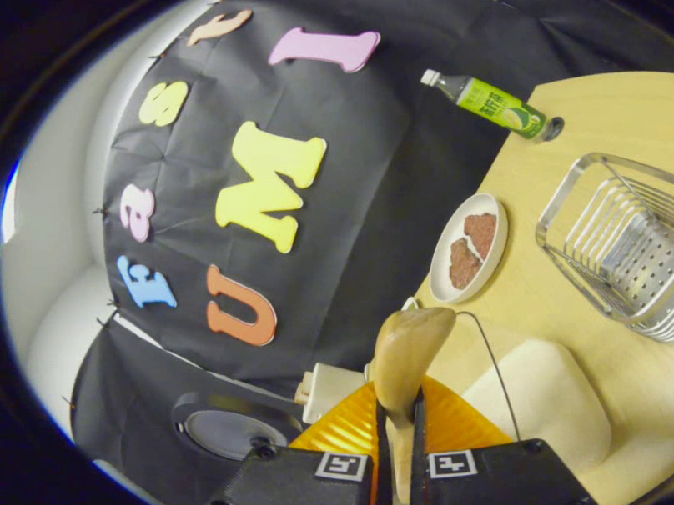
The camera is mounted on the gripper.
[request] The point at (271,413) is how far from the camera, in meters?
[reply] 0.335 m
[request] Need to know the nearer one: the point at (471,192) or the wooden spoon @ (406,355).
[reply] The wooden spoon @ (406,355)
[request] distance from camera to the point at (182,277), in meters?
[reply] 0.888 m
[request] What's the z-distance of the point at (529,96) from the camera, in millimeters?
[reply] 416 mm
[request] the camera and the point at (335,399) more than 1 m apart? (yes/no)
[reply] No
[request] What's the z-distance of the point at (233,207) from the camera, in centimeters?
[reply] 75.8 cm
